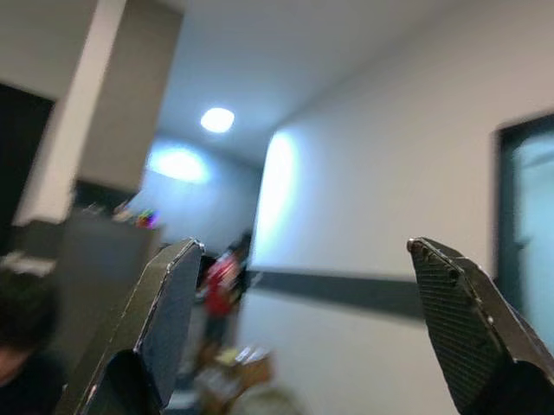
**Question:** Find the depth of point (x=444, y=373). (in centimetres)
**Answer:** 8.6 centimetres

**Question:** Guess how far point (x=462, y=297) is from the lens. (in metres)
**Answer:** 0.078 metres

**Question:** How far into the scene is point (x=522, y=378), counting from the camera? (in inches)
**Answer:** 2.5 inches

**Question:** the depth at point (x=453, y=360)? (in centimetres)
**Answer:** 8.1 centimetres

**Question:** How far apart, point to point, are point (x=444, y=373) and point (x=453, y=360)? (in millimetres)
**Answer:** 7 millimetres

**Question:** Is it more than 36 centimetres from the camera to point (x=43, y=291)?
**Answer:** Yes

